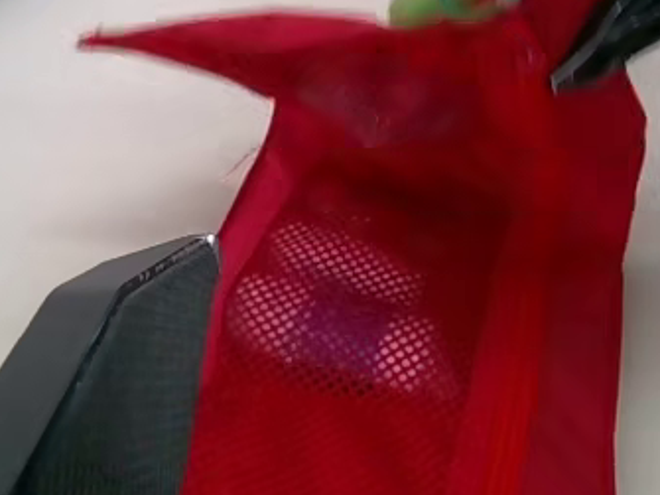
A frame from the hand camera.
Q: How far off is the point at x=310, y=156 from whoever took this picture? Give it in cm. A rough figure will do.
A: 34 centimeters
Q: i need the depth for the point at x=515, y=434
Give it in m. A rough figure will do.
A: 0.25 meters
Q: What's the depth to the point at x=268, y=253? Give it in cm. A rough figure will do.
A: 32 centimeters
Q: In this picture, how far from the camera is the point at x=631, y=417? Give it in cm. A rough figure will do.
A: 26 centimeters
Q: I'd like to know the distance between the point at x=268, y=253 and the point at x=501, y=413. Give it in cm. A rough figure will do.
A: 11 centimeters
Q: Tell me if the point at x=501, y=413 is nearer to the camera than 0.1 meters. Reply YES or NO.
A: NO
